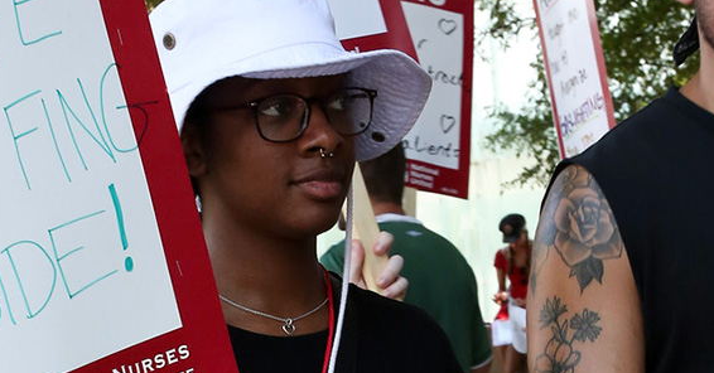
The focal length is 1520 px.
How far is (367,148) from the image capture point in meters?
2.73

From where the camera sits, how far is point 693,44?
2.98 meters

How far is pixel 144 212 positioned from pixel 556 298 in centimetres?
71

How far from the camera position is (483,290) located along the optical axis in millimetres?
24349

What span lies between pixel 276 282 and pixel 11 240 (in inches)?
19.0

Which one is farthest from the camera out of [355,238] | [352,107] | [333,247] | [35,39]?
[333,247]

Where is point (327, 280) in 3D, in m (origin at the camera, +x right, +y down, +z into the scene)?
(-0.05, 0.16, 2.56)

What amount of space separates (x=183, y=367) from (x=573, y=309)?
0.66 meters

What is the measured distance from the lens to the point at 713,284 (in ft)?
8.05

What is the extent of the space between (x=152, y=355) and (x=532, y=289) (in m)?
0.72

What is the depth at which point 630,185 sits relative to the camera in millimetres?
2503

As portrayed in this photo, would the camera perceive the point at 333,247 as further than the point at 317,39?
Yes

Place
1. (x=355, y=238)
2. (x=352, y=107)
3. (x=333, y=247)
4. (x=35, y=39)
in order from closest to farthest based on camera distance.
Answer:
(x=35, y=39) < (x=352, y=107) < (x=355, y=238) < (x=333, y=247)

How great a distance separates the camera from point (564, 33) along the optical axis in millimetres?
6074

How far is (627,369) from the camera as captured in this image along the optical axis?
8.02 ft

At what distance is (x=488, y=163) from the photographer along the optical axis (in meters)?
25.1

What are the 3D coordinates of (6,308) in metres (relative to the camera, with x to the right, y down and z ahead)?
(-0.49, 0.17, 2.14)

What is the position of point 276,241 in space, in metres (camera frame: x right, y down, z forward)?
(-0.13, 0.09, 2.46)

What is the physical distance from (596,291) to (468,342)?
9.43 feet

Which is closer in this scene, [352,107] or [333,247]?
[352,107]

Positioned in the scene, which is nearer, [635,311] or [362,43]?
[635,311]

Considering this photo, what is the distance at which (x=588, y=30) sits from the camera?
575 centimetres

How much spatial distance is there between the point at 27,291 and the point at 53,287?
4 cm
